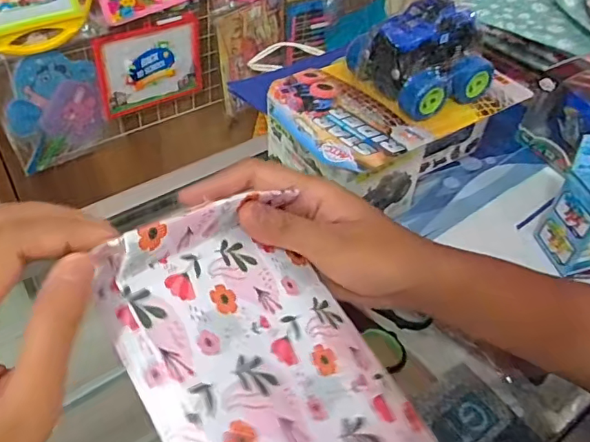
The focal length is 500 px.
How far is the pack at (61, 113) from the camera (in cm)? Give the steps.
Edges: (47, 52), (46, 169)
Physical size ≈ 28.8 cm
Apparent size = √((47 − 46)² + (169 − 52)²) = 117 px
Depth = focal length × physical size / apparent size = 500 × 28.8 / 117 = 123.1 cm
